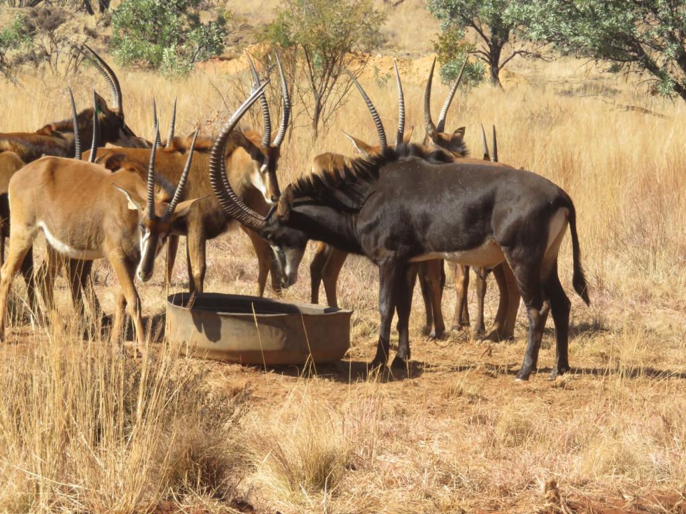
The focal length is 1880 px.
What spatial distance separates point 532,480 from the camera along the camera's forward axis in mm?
9781

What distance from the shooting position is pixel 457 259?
1423cm

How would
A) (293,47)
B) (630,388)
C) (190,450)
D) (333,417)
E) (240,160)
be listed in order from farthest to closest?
(293,47), (240,160), (630,388), (333,417), (190,450)

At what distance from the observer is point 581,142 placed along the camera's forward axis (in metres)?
30.3

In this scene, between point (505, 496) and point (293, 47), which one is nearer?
point (505, 496)

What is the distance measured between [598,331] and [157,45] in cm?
3864

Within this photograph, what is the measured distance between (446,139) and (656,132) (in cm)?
991

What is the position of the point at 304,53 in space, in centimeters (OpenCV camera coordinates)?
(-70, -371, 3422)

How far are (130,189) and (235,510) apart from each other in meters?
6.15

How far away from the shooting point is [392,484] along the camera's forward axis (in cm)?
958

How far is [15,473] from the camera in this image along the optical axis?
8.27 m

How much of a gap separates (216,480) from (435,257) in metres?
5.40

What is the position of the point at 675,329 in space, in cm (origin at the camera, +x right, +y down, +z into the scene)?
(317, 69, 1786)

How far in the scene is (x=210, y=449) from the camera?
9.42 metres

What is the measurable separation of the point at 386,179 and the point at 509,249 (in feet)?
4.70

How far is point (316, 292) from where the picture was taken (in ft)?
59.4

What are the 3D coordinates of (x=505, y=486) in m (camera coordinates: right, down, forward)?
(0.83, 1.18, 9.62)

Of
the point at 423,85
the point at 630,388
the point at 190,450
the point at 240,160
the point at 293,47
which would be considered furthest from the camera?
the point at 423,85

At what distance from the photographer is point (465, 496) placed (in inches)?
371

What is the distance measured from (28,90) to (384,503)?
27847 mm

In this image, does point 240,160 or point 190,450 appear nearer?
point 190,450

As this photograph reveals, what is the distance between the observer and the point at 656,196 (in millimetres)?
24375
